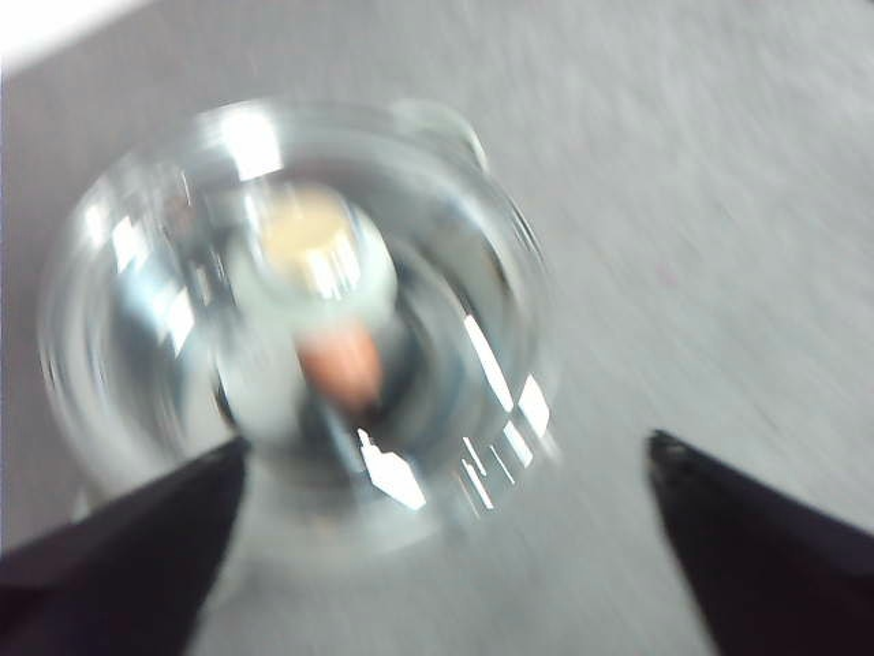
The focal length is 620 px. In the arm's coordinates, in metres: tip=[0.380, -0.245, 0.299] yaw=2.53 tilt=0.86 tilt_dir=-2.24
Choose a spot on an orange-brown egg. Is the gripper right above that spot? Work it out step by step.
Orange-brown egg: at (342, 368)
Going straight down, the gripper lands at: (419, 595)
Error right in the picture ≈ -0.049 m
Error up in the picture ≈ 0.115 m
Picture right, in the arm's axes = (cos(yaw), sin(yaw)) = (cos(2.53), sin(2.53)) = (-0.819, 0.574)
Picture up, in the arm's axes = (-sin(yaw), cos(yaw)) = (-0.574, -0.819)
Move = error right × picture right + error up × picture up = -0.049 × (-0.819, 0.574) + 0.115 × (-0.574, -0.819) = (-0.026, -0.122) m
New position = tip + move = (0.380, -0.245) + (-0.026, -0.122) = (0.354, -0.367) m
Length of the move = √((-0.026)² + (-0.122)²) = 0.125 m
Lined up (within 0.02 m)? 0.125 ≥ 0.02, so no
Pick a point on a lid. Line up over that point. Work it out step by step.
Lid: at (451, 274)
Going straight down, the gripper lands at: (419, 595)
Error right in the picture ≈ 0.015 m
Error up in the picture ≈ 0.178 m
Picture right, in the arm's axes = (cos(yaw), sin(yaw)) = (cos(2.53), sin(2.53)) = (-0.819, 0.574)
Picture up, in the arm's axes = (-sin(yaw), cos(yaw)) = (-0.574, -0.819)
Move = error right × picture right + error up × picture up = 0.015 × (-0.819, 0.574) + 0.178 × (-0.574, -0.819) = (-0.114, -0.137) m
New position = tip + move = (0.380, -0.245) + (-0.114, -0.137) = (0.266, -0.382) m
Length of the move = √((-0.114)² + (-0.137)²) = 0.178 m
Already lined up (within 0.02 m)? 0.178 ≥ 0.02, so no
